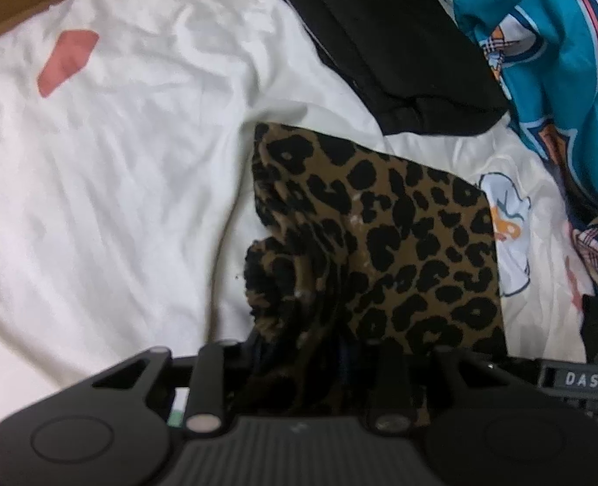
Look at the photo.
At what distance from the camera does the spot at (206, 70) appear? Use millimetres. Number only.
219
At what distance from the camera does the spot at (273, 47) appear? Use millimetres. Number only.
242
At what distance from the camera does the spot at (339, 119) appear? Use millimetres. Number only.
250
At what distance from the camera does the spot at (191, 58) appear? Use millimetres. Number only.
218
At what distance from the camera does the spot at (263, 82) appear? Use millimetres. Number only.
233
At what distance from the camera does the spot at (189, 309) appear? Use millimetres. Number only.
187
